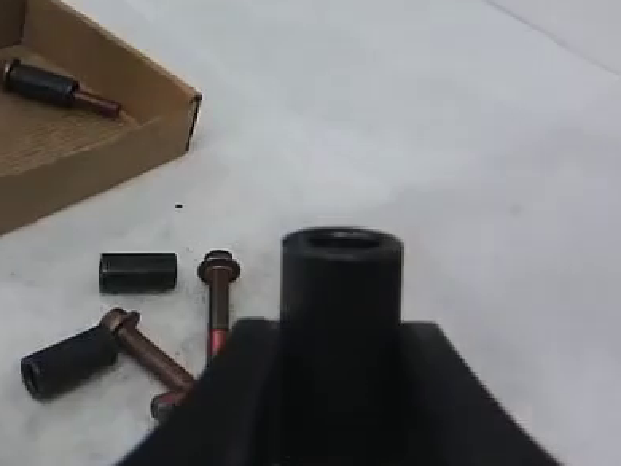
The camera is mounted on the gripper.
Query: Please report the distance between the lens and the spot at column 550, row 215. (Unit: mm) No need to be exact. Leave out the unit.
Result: 500
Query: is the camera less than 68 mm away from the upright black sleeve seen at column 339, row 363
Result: no
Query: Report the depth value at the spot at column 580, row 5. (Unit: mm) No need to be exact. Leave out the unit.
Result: 719
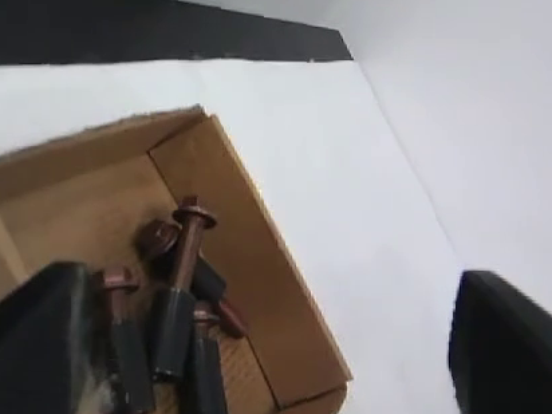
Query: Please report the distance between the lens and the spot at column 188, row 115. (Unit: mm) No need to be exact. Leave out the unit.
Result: 288
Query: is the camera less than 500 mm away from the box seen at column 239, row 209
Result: yes
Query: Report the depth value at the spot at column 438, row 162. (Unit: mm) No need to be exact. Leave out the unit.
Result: 721
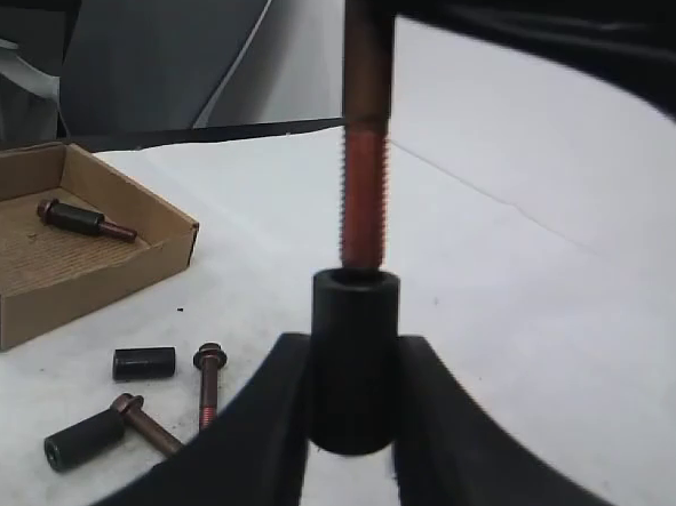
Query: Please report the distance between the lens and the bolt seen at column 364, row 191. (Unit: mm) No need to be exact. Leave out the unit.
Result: 105
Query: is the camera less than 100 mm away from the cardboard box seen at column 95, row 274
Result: no
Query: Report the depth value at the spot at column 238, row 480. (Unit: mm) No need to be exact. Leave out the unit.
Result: 68
